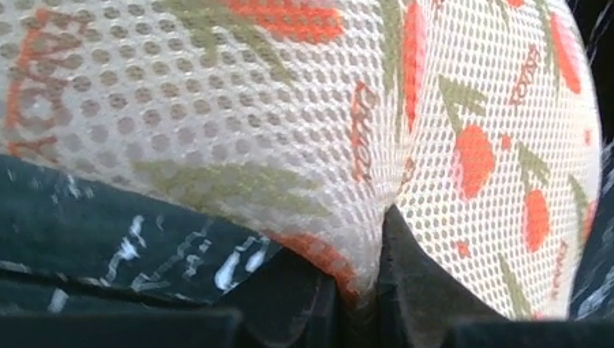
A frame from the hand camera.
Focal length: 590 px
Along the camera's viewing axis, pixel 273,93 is 9.6 cm out.
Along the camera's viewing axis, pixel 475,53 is 15.8 cm out.
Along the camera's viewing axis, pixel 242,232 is 36.9 cm out.
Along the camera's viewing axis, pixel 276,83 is 9.6 cm out.
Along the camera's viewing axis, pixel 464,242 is 17.0 cm out.
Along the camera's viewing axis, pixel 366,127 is 10.5 cm out.
